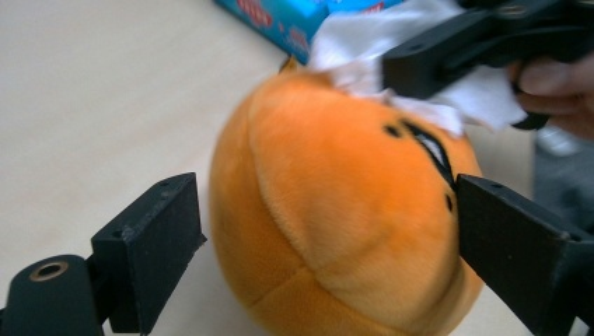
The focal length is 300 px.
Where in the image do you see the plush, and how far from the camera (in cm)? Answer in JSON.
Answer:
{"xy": [329, 210], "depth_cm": 8.2}

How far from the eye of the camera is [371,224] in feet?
0.261

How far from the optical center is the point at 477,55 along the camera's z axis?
0.105m

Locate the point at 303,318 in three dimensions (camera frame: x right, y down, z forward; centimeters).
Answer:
(0.2, 4.5, 9.0)

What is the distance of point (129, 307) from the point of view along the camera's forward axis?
64mm

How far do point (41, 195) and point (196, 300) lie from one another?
110mm

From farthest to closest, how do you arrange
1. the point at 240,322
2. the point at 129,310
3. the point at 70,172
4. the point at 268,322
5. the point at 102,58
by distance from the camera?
the point at 102,58 > the point at 70,172 > the point at 240,322 > the point at 268,322 > the point at 129,310

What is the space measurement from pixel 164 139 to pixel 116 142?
3.0cm

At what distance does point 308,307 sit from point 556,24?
13.0cm

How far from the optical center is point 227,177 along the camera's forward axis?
0.323 feet

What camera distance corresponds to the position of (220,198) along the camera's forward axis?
9.6cm

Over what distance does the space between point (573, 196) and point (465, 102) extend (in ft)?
4.634

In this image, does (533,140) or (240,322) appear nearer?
(240,322)

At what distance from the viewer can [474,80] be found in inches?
4.71

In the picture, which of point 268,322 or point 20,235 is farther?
point 20,235

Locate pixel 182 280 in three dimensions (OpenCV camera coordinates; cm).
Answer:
(-5.6, 5.6, 15.0)

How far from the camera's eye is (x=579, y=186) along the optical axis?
1167mm

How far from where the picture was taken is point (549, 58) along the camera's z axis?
11.9cm
